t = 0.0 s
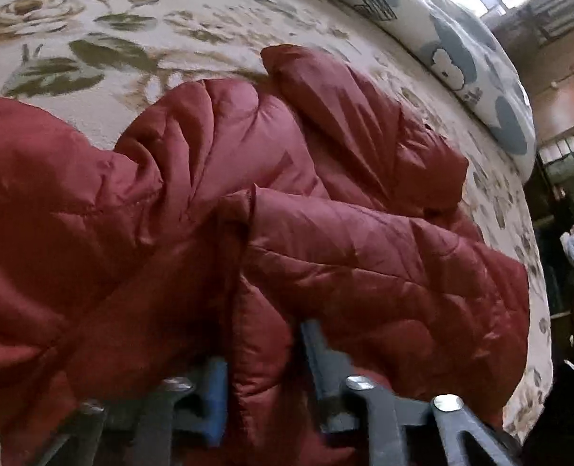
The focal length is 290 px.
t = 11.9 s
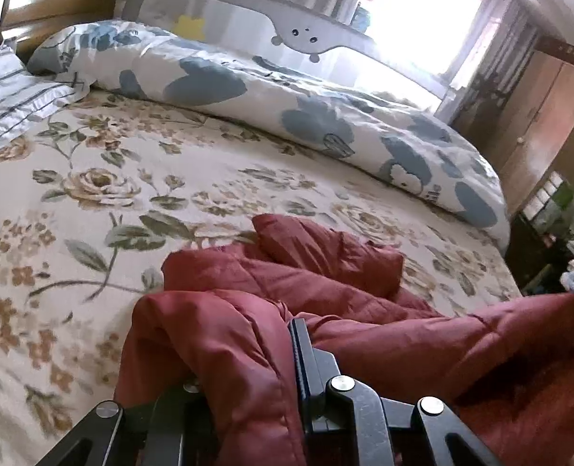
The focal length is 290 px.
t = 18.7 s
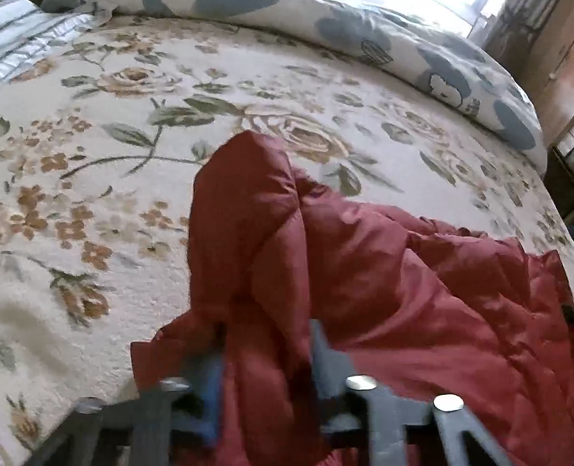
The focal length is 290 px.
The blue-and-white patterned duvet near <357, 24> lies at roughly 72.6 cm from the camera.
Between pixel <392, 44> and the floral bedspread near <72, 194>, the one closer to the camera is the floral bedspread near <72, 194>.
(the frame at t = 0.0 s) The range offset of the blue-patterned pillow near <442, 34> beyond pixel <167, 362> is 41.6 cm.
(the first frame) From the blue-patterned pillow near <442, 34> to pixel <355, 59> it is 35.2 cm.
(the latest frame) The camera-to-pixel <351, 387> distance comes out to 7.3 cm.
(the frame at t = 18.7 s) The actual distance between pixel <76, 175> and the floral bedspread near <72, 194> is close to 3.1 cm.
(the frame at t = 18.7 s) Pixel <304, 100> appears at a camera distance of 51.0 cm.
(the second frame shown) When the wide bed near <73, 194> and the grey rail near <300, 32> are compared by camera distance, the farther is the grey rail.
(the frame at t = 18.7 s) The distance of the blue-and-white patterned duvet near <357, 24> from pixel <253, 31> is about 31.5 cm.
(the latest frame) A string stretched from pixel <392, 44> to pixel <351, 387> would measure 98.3 cm.
